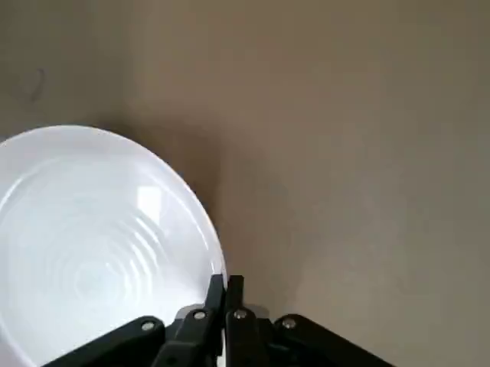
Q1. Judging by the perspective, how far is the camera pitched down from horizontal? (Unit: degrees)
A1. about 83°

